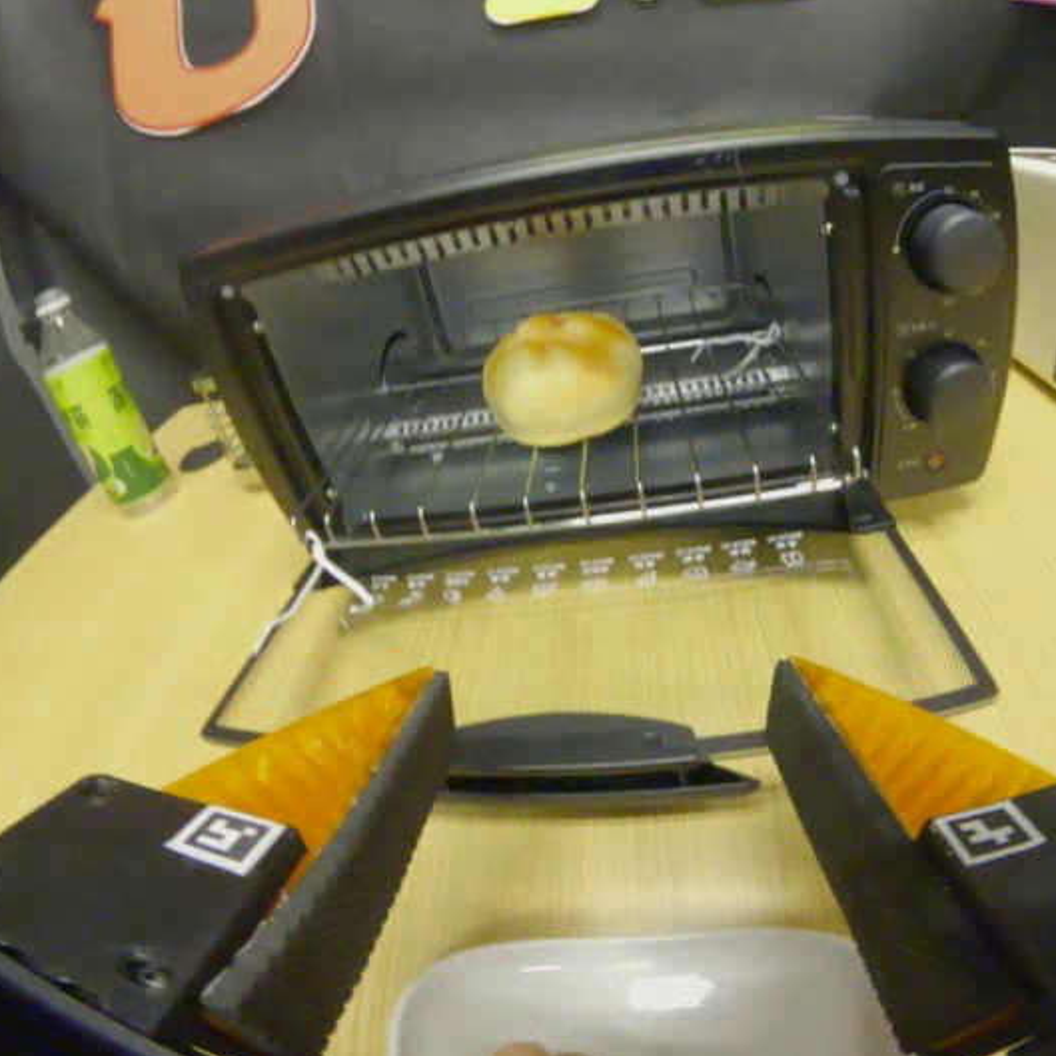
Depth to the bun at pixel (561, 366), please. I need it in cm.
About 25.3 cm.
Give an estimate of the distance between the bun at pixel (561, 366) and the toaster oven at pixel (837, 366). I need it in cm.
About 11.0 cm.
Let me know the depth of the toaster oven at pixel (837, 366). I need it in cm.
About 25.1 cm.
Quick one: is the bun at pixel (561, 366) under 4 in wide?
Yes.
